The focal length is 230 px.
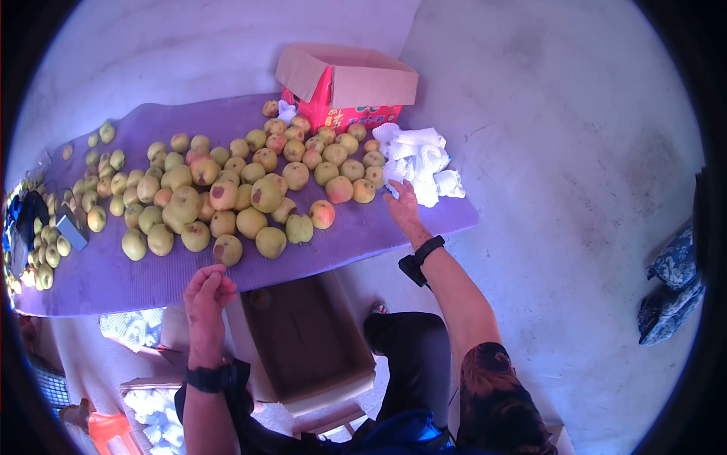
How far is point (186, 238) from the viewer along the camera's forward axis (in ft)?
1.219

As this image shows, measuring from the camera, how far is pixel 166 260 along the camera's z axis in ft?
1.209

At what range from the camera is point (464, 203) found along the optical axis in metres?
0.734

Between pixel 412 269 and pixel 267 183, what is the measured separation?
331 mm

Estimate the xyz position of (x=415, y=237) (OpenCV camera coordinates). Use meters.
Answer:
(0.113, 0.024, 0.434)

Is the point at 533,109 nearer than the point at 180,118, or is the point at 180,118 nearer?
the point at 533,109

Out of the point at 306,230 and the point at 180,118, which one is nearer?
the point at 306,230

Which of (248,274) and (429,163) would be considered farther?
(429,163)

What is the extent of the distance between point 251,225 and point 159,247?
214mm

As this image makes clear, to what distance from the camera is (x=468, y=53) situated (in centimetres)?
57.6

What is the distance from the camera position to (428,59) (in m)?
0.740

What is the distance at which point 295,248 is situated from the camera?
1.550ft

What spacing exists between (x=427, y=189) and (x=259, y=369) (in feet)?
2.185

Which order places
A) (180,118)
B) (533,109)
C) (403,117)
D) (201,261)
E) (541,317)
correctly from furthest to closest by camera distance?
1. (403,117)
2. (180,118)
3. (541,317)
4. (533,109)
5. (201,261)

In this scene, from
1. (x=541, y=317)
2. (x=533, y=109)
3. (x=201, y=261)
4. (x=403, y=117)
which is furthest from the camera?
(x=403, y=117)

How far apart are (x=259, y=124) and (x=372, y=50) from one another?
0.586m

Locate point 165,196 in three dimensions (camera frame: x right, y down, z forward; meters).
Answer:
(-0.429, -0.065, 0.388)

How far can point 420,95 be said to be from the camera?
2.825ft

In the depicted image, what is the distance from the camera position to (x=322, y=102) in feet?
1.996

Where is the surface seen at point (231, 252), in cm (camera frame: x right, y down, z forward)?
(-23.0, 4.9, 38.2)

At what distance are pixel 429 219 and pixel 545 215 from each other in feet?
1.200

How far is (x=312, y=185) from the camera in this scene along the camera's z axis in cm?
57.7

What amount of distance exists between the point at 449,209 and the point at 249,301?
0.729m
